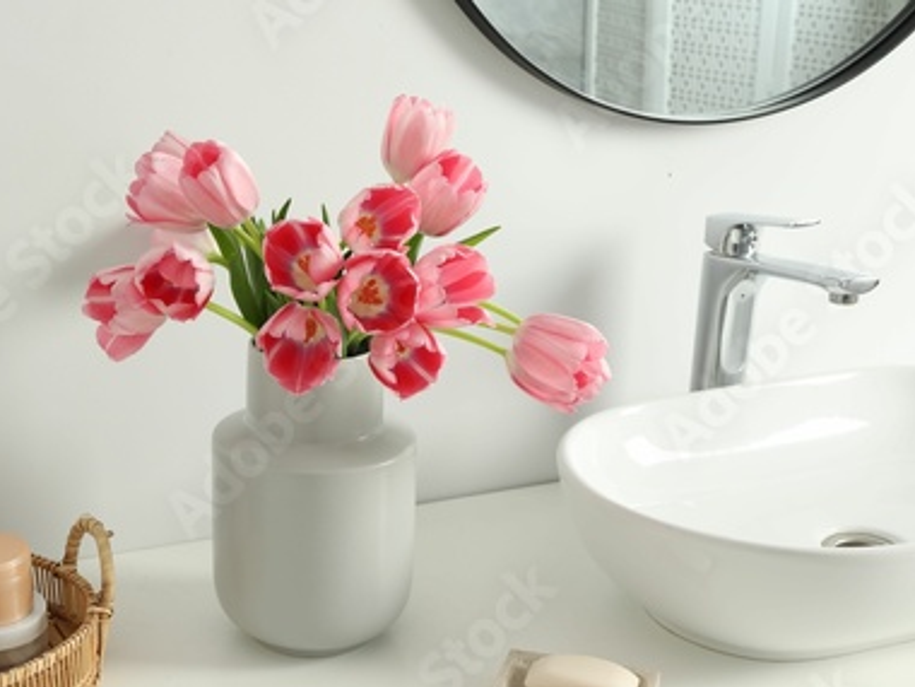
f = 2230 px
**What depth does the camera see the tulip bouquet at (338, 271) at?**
1.46 m

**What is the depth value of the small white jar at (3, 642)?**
1.52 m

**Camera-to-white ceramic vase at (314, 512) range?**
1.56 m

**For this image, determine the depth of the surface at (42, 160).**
1.65 m

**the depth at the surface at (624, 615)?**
1.67 m

